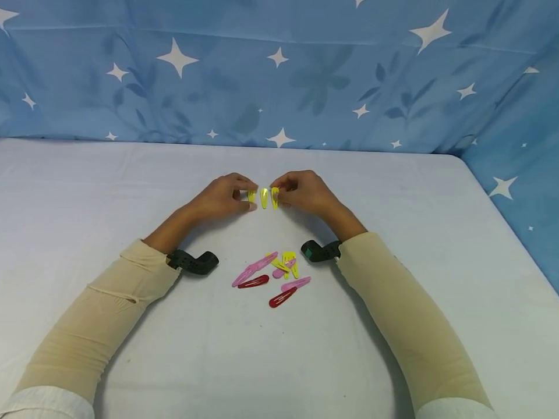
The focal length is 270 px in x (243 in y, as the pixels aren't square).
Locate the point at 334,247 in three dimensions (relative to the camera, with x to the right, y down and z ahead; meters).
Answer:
(0.078, 0.062, 0.406)

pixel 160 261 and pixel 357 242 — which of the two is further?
pixel 357 242

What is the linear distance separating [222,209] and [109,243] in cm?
19.0

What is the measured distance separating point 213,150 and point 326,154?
25.1cm

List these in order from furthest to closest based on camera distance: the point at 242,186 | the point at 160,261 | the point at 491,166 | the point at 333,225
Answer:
1. the point at 491,166
2. the point at 242,186
3. the point at 333,225
4. the point at 160,261

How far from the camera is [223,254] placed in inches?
16.59

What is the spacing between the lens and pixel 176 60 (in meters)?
0.422

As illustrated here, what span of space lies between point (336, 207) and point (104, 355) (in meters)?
0.353

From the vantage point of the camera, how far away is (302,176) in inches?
17.94

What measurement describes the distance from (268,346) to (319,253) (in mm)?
157

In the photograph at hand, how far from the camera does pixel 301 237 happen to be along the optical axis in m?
0.465

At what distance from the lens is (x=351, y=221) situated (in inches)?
15.68

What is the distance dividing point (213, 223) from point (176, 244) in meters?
0.092

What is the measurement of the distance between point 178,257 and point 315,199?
0.221 m

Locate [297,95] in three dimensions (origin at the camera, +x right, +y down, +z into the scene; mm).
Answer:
(32, -224, 487)

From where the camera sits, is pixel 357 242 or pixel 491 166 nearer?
pixel 357 242

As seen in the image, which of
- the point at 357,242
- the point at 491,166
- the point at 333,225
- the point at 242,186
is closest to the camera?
the point at 357,242

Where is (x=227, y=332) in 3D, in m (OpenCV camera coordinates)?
(-0.068, 0.177, 0.350)

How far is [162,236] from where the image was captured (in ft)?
1.156

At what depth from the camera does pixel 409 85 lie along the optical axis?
501 mm

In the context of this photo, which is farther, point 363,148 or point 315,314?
point 363,148

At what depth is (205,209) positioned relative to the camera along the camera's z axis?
395mm

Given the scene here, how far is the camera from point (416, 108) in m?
0.546
